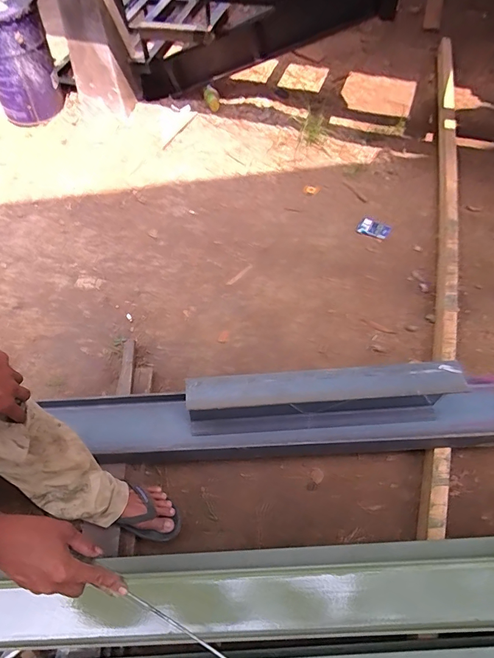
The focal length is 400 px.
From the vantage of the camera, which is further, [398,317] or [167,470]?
[398,317]

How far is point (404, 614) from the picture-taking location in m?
0.581

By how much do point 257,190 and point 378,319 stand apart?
69.9 cm

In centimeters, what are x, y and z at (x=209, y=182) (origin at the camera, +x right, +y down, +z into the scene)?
(-16.0, -54.4, 165.7)

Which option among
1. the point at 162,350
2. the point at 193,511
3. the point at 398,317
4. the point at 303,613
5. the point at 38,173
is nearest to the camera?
the point at 303,613

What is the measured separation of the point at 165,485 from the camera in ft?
3.039

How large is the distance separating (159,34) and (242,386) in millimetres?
1596

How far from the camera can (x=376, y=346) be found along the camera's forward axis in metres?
1.220

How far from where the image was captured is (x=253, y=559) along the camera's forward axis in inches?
25.38

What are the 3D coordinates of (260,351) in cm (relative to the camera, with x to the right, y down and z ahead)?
(3.1, 7.9, 118.6)

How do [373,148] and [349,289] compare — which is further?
[373,148]

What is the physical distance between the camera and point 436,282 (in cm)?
136.3

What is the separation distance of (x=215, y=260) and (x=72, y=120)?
1.073 meters

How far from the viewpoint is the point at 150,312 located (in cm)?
125.7

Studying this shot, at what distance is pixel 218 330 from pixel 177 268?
295 mm

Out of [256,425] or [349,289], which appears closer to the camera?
[256,425]

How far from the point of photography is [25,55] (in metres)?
1.661

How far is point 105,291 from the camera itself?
1304mm

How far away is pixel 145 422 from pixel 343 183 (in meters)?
1.197

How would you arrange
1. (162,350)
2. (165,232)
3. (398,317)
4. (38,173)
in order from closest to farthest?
1. (162,350)
2. (398,317)
3. (165,232)
4. (38,173)

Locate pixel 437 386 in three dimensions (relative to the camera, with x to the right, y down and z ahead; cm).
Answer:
(38.7, 13.0, 87.0)

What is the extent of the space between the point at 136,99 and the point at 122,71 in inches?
5.11

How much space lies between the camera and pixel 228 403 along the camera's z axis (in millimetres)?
826
